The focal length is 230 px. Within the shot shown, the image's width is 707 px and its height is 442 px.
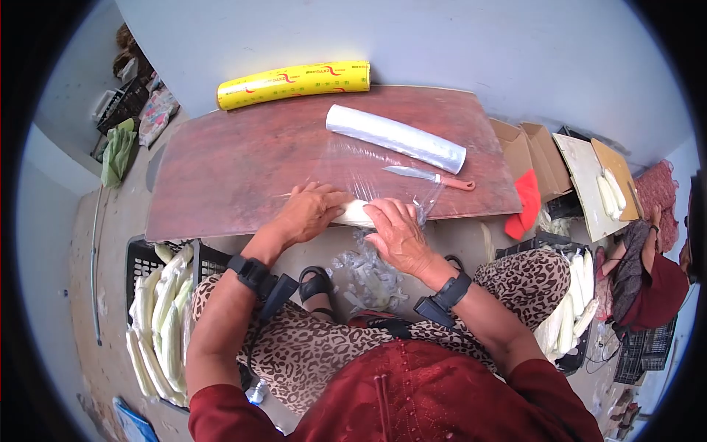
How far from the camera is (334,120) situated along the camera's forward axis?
17.11 inches

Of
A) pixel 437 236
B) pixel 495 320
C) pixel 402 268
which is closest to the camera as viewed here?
pixel 495 320

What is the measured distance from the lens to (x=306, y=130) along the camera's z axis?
48.4 cm

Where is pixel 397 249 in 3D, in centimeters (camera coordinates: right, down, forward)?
(5.4, 3.2, 34.4)

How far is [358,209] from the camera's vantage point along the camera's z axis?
384mm

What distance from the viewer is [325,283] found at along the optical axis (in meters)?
0.651

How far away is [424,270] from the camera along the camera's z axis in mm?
339

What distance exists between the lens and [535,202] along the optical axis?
474 millimetres

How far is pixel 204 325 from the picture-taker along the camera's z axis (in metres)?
0.205

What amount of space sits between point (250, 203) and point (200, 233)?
0.491 ft

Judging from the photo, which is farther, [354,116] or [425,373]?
[354,116]

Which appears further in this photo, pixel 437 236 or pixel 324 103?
pixel 437 236

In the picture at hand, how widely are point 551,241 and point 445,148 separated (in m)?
0.447

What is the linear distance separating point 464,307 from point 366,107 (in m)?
0.481

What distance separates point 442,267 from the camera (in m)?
0.335

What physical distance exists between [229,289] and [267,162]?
321 millimetres

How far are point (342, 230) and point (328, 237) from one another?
5.1 cm

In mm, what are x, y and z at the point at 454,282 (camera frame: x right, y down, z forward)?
(142, 83, 318)

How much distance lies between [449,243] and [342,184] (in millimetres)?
451

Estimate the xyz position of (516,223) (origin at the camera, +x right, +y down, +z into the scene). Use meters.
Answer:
(0.455, -0.011, 0.553)

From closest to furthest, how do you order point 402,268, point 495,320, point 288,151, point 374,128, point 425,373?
point 425,373 → point 495,320 → point 402,268 → point 374,128 → point 288,151

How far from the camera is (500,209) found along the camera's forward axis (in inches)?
17.67

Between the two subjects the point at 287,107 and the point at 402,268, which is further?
the point at 287,107
